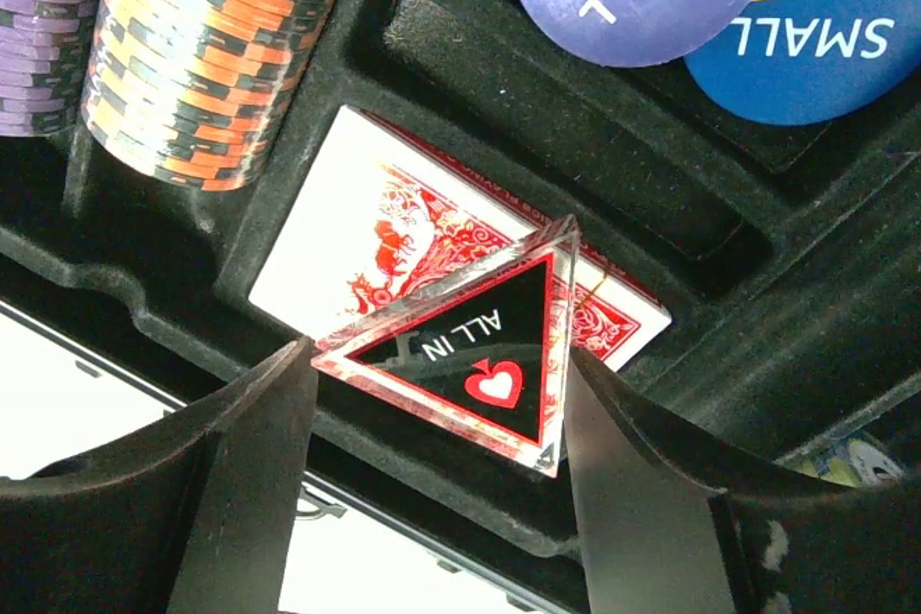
1. fingertips—the red-black triangle distance?
1.3 centimetres.
